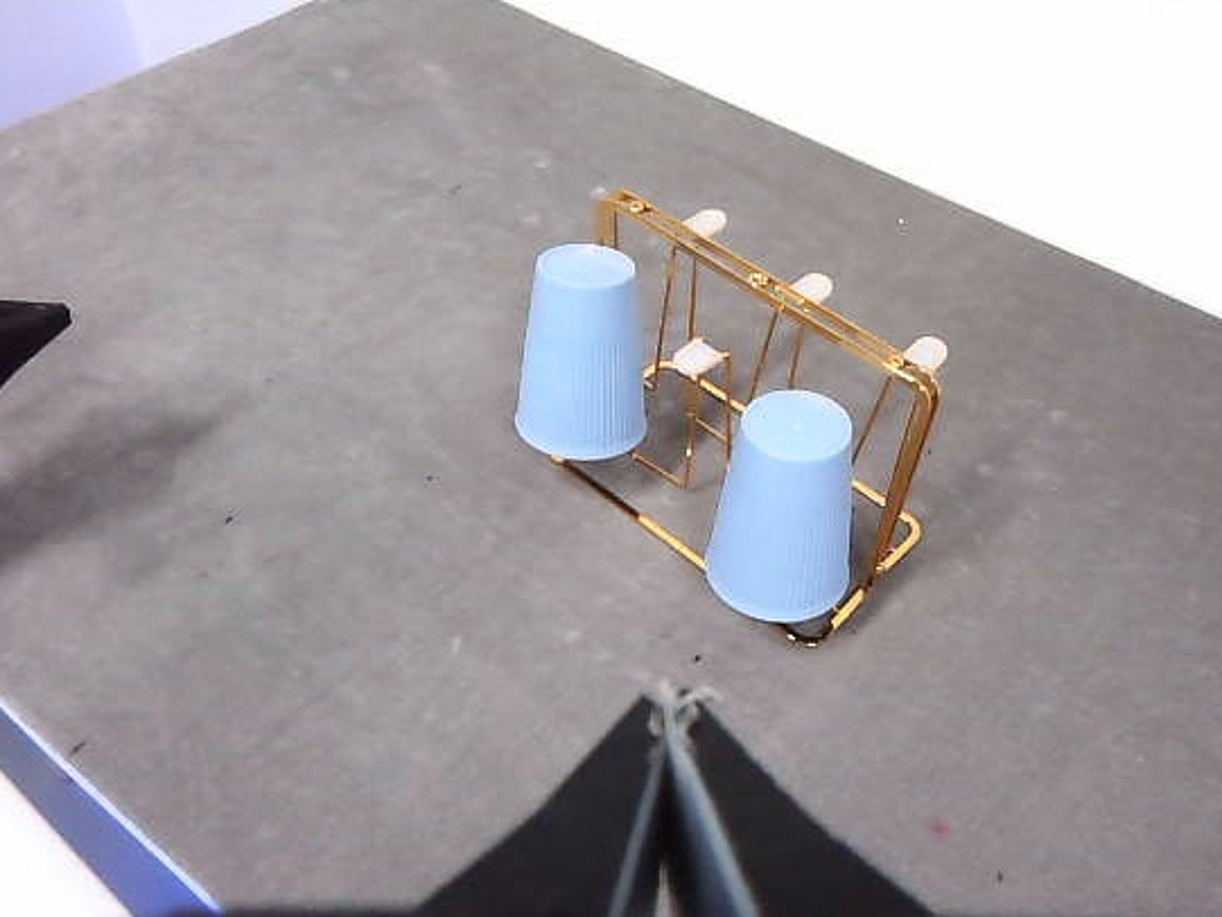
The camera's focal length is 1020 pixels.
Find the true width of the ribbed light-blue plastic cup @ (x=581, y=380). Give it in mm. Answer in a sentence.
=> To grasp the ribbed light-blue plastic cup @ (x=581, y=380), the gripper must open about 62mm.
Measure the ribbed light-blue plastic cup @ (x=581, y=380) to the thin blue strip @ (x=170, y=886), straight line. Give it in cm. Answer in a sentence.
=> The distance separating the ribbed light-blue plastic cup @ (x=581, y=380) and the thin blue strip @ (x=170, y=886) is roughly 32.0cm.
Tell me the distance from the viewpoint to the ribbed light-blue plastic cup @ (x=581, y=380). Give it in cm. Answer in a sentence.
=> The estimated depth of the ribbed light-blue plastic cup @ (x=581, y=380) from the camera is 54.5cm.
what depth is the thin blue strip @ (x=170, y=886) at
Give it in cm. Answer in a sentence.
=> The thin blue strip @ (x=170, y=886) appears at a camera distance of 49.0cm.
